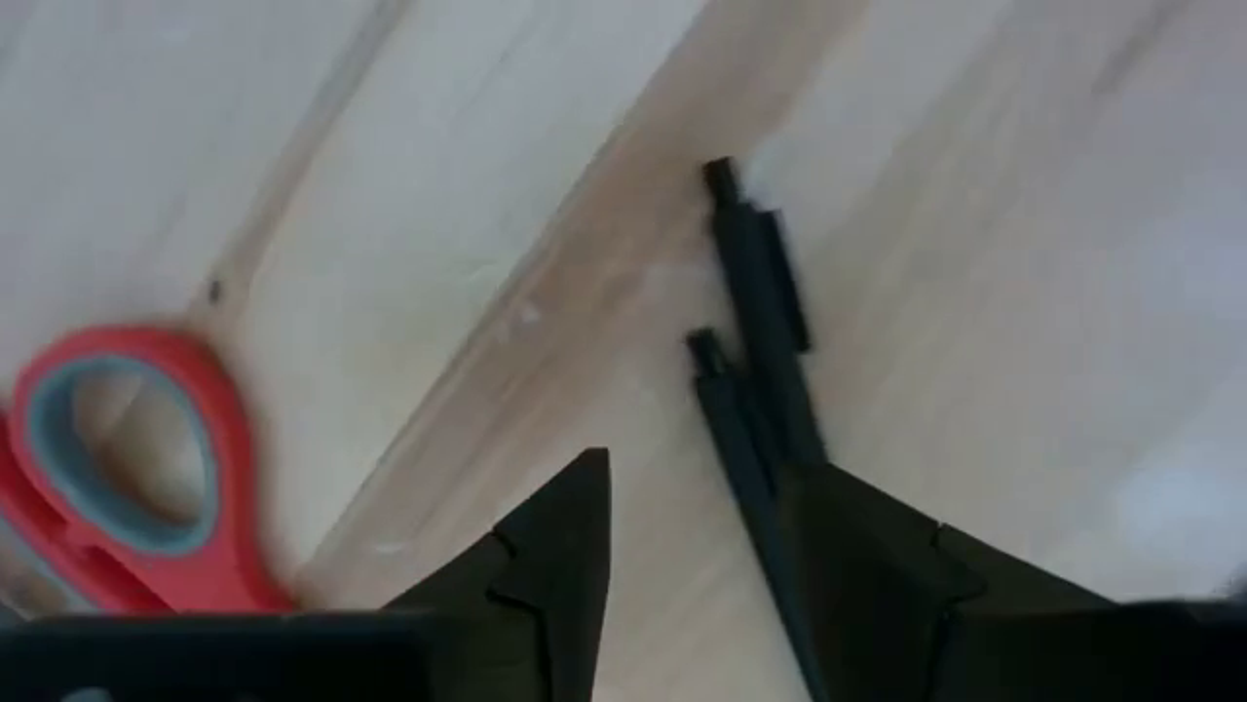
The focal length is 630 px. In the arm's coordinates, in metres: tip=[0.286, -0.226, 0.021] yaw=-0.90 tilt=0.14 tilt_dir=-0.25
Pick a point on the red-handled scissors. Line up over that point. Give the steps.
Red-handled scissors: at (135, 459)
Where the gripper would land: (660, 408)
Gap right in the image: about -0.111 m
Gap up in the image: about -0.008 m
Image right, in the arm's axes = (cos(yaw), sin(yaw)) = (cos(-0.90), sin(-0.90)) = (0.622, -0.783)
Image up, in the arm's axes = (-sin(yaw), cos(yaw)) = (0.783, 0.622)
Move = gap right * image right + gap up * image up = -0.111 * (0.622, -0.783) + (-0.008) * (0.783, 0.622) = (-0.075, 0.082) m
Target = tip + move = (0.286, -0.226) + (-0.075, 0.082) = (0.211, -0.144) m
Distance to move = sqrt((-0.075)^2 + 0.082^2) = 0.111 m
Lined up before moving (within 0.02 m)? 0.111 >= 0.02, so no
